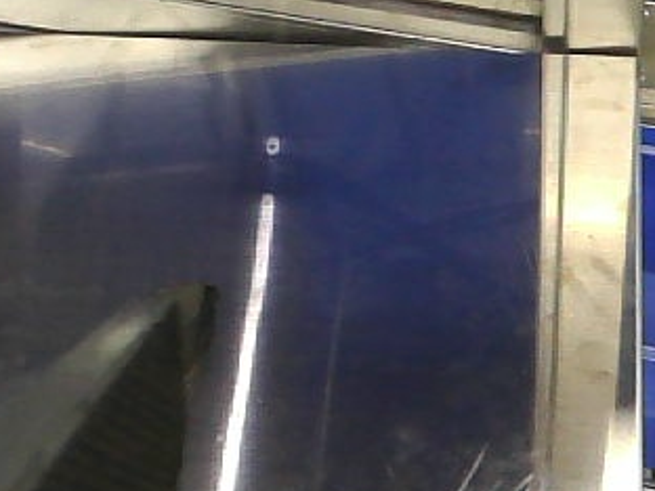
- How far is point x=143, y=112 from me, looking through this camera?
- 25 inches
- How far is point x=628, y=175 from me, looking through this camera?
- 21 inches
- How far is point x=179, y=179 from me, looking through this camera?
- 23 inches
- How far is point x=194, y=326 from me, looking through this camera?
- 6 inches
- How far is point x=242, y=17 from me, looking through this camera?
- 27 inches
